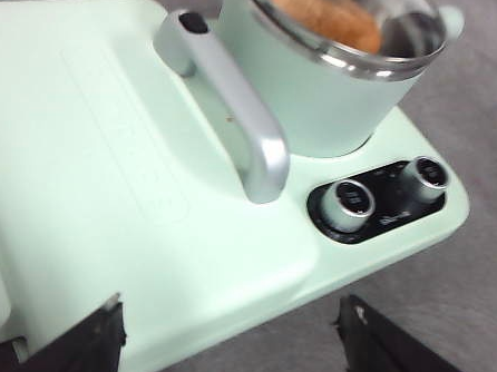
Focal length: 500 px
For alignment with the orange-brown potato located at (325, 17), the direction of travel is right.
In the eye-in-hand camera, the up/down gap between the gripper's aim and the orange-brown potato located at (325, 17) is 0.061 meters up.
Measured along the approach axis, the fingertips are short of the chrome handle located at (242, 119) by 0.182 meters.
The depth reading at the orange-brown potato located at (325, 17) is 0.359 meters.
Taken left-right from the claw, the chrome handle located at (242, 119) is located 0.004 meters right.
